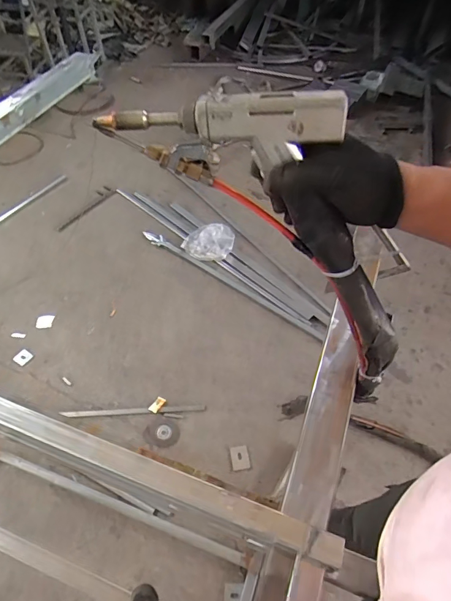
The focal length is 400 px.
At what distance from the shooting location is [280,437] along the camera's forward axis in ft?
4.851

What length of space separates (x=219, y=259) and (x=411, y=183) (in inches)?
63.91

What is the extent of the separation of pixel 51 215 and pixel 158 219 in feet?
1.852

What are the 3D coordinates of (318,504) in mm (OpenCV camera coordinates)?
(115, 252, 493)

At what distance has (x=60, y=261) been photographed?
1984mm

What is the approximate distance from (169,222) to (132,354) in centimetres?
82.1

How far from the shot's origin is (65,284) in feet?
6.430

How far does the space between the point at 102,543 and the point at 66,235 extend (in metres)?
1.466

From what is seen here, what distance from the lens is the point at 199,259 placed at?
200.8 centimetres

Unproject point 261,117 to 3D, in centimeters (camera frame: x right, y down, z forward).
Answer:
(3.3, -16.7, 36.3)

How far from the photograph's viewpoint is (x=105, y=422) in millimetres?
1504

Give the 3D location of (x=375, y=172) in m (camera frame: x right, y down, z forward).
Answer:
(0.139, -0.119, 0.372)

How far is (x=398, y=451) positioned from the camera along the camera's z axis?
4.820 ft

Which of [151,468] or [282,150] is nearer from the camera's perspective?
[282,150]

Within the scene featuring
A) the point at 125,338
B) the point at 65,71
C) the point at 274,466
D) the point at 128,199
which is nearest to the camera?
the point at 65,71

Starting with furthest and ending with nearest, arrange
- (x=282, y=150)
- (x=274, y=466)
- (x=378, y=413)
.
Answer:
(x=378, y=413) → (x=274, y=466) → (x=282, y=150)

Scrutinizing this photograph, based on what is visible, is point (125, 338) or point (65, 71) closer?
point (65, 71)

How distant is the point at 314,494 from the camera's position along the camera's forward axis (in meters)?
0.503

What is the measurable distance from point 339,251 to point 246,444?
1188mm

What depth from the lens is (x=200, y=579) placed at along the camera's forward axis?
124.1 centimetres

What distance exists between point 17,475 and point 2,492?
0.068 metres

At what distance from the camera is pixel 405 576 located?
321 millimetres

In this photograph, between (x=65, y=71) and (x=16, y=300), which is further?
(x=16, y=300)
